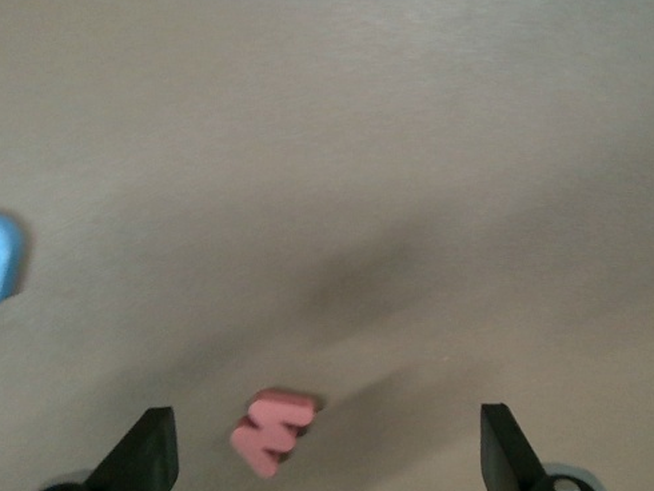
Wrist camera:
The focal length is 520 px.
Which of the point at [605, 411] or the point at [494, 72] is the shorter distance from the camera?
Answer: point at [494, 72]
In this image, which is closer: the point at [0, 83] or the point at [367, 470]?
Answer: point at [0, 83]
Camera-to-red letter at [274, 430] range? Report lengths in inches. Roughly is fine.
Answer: 8
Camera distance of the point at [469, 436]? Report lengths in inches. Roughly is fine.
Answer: 9
